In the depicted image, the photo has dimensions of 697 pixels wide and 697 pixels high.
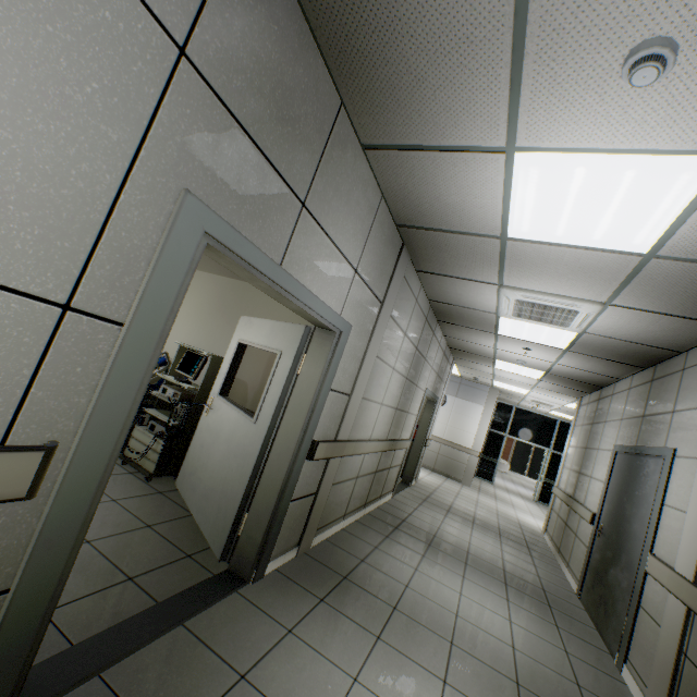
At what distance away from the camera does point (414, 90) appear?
6.19 feet

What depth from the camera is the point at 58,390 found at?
120cm

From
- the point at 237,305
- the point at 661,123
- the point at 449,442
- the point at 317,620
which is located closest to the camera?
the point at 661,123

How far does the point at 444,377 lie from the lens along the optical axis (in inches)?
338

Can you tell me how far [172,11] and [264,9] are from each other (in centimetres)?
50

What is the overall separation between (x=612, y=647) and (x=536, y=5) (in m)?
5.29

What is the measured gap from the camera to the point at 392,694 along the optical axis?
213 cm

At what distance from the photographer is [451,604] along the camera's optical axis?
344cm

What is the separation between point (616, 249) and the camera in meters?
2.59

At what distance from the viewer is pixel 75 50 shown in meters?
1.01

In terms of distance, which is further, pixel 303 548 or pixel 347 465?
pixel 347 465

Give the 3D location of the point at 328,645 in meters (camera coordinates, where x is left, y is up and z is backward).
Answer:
(0.14, -2.00, -2.34)

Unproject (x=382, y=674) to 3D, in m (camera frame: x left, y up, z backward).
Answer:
(-0.22, -2.11, -2.26)

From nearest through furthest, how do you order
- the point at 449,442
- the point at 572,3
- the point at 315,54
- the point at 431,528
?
1. the point at 572,3
2. the point at 315,54
3. the point at 431,528
4. the point at 449,442

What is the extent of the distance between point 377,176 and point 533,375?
6.56 meters

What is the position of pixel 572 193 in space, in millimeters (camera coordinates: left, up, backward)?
(-1417, 983, -2207)

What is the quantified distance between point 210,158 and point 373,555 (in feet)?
13.3

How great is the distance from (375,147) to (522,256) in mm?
1641

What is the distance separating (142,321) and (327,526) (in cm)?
337

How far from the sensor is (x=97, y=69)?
106cm

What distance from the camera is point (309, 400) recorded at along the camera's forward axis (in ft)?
9.25

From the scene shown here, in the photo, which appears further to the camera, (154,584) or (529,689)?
(529,689)

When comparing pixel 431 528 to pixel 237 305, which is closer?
pixel 237 305
